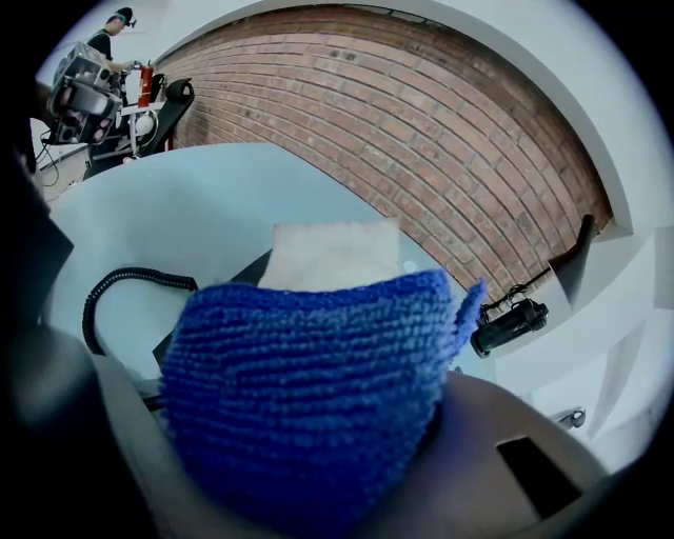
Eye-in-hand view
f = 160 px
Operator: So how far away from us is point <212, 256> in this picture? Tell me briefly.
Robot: 7.7 in.
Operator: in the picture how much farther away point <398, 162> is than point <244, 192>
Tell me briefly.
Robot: Depth difference is 5.1 in.
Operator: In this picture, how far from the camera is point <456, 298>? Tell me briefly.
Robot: 17.5 in from the camera.
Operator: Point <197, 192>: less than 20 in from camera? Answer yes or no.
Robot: yes
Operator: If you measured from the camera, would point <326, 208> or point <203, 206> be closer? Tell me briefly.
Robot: Pretty sure it's point <203, 206>.
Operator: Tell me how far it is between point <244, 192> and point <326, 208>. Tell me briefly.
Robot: Looks like 8.2 in.
